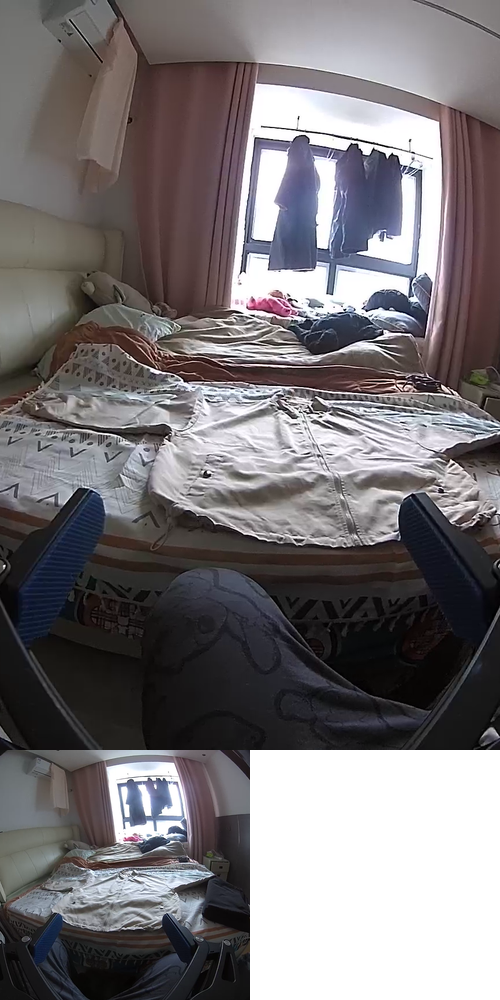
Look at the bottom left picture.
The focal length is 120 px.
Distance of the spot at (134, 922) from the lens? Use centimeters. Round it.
It's about 46 centimeters away.

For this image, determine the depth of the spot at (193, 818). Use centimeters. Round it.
Estimated at 172 centimeters.

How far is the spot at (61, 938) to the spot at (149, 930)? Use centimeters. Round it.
Somewhere around 40 centimeters.

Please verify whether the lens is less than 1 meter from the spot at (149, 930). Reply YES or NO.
YES

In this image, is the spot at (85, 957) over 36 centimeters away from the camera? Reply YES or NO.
YES

